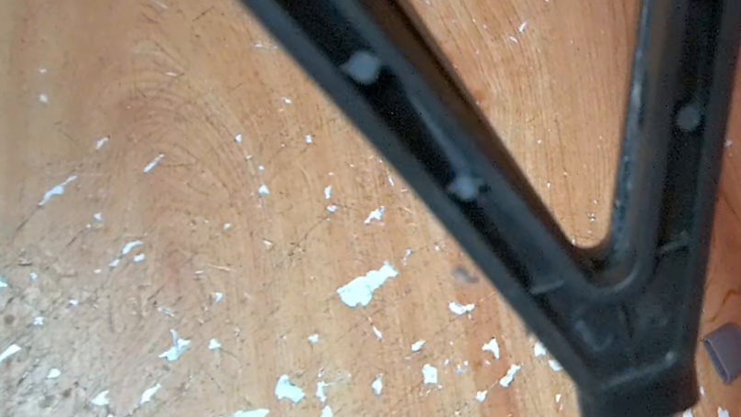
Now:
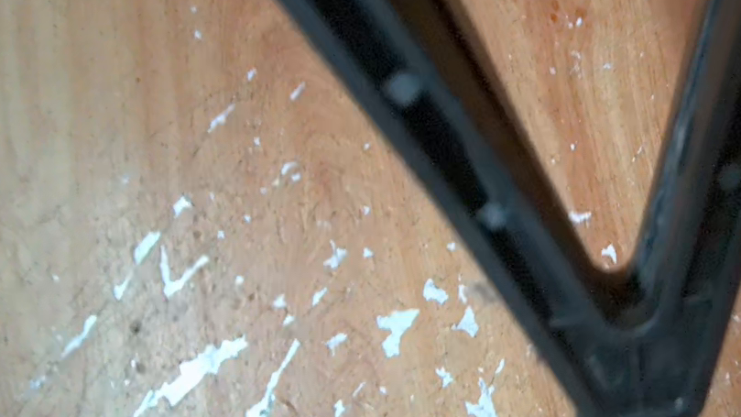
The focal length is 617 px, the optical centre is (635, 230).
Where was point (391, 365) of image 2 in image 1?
out of view
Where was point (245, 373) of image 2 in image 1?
out of view
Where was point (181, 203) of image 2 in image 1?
out of view
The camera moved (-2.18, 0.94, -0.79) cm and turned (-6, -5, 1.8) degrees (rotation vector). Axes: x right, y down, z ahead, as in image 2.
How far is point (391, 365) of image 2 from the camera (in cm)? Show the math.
Same point in image 1: out of view, so can't triangulate
Depth by eye ~ 21.8 cm
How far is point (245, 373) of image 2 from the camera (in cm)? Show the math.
Same point in image 1: out of view, so can't triangulate
Depth by eye ~ 20.9 cm
